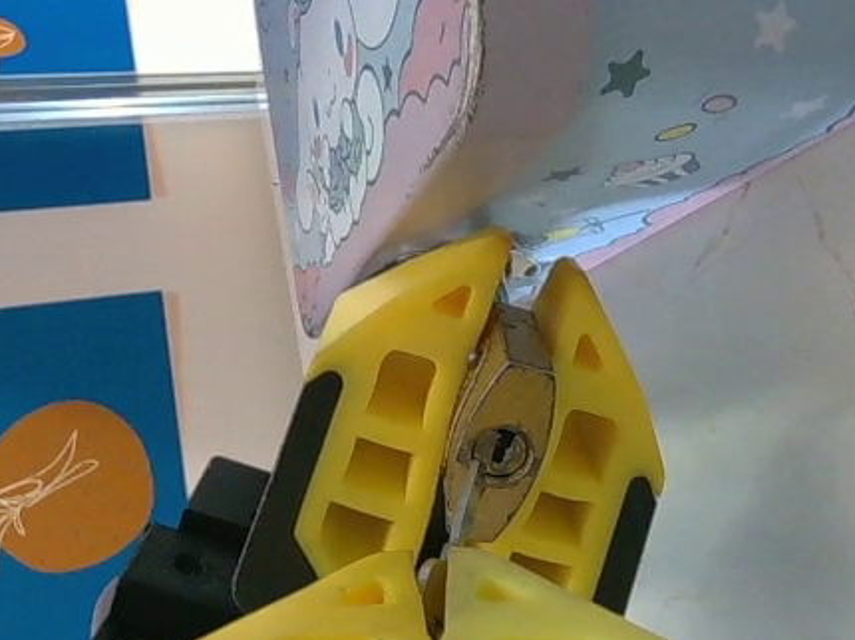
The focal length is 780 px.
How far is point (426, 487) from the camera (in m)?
0.121
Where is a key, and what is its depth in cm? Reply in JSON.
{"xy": [464, 507], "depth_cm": 11.5}
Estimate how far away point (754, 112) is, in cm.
11.3
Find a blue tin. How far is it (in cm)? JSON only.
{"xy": [688, 40], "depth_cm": 9.8}
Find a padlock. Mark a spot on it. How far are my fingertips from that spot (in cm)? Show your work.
Where the fingertips would meet: at (436, 597), depth ≈ 9.4 cm
Padlock: at (492, 410), depth ≈ 11.1 cm
Ahead = object depth - fingertip depth = 11.1 - 9.4 = 1.7 cm
Right of the fingertips ≈ 0.8 cm
Down from the fingertips ≈ -2.1 cm
Total distance = √(ahead² + right² + down²) = √(1.7² + 0.8² + (-2.1)²) = 2.8 cm
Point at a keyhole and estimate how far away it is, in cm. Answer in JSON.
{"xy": [490, 450], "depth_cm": 11.4}
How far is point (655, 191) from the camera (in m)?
0.134
